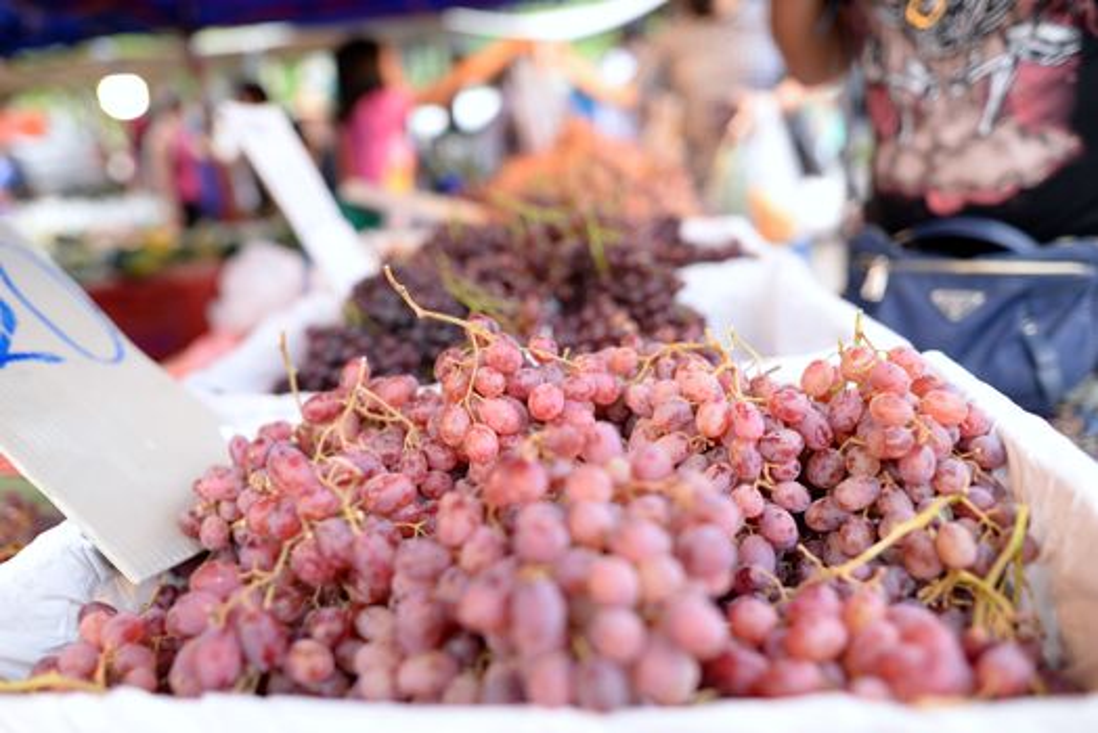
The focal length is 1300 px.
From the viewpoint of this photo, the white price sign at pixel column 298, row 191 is one hundred twenty-nine centimetres away.
